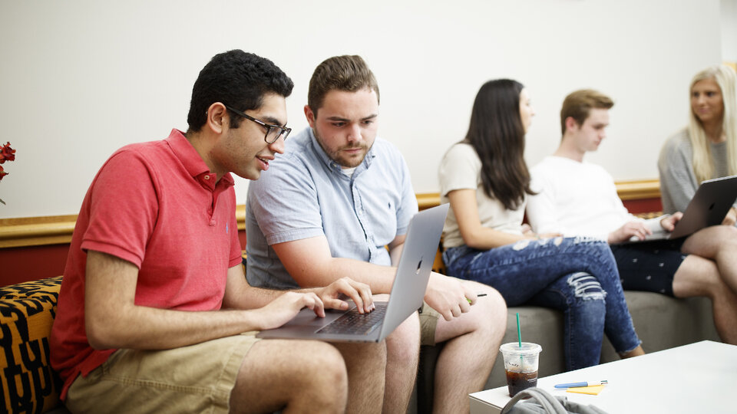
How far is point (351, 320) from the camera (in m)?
1.146
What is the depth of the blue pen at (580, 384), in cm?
121.9
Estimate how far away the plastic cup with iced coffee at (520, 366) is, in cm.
122.6
